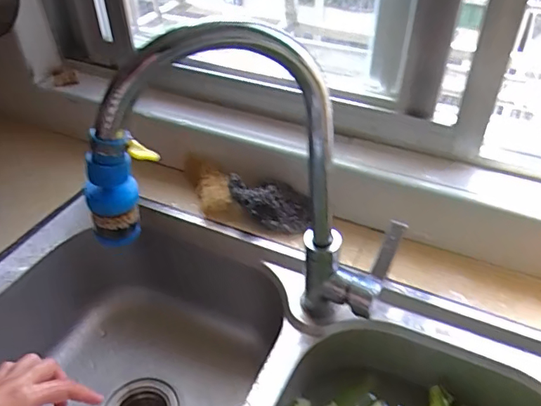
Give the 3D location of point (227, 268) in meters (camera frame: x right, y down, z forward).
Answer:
(-0.065, 0.099, 0.731)

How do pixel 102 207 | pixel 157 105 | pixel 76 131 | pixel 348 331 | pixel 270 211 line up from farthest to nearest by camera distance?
pixel 76 131, pixel 157 105, pixel 270 211, pixel 348 331, pixel 102 207

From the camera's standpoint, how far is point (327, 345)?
0.596 m

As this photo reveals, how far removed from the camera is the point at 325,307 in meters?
0.596

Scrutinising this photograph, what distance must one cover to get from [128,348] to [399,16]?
0.626 meters

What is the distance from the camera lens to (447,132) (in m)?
0.630

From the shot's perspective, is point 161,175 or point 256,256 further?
point 161,175

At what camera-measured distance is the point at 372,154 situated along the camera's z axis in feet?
2.173

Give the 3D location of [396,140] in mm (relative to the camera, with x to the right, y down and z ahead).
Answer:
(171, -85, 656)

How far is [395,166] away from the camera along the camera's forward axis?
2.127ft

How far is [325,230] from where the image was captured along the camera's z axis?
0.527m

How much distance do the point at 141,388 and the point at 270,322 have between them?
0.218m

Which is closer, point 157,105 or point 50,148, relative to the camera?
point 157,105

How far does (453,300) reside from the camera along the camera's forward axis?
0.595 metres

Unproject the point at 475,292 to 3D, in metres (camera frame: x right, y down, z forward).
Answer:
(0.257, 0.113, 0.610)

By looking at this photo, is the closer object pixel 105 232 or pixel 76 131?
pixel 105 232

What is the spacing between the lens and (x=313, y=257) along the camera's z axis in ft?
1.775

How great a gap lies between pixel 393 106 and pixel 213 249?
12.85 inches

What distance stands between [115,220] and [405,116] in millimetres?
406

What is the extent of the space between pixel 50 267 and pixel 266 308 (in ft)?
1.058

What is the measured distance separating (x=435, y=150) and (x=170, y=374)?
1.675 feet

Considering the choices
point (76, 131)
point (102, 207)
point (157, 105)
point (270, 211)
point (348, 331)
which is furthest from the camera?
point (76, 131)

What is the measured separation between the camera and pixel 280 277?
2.090 ft
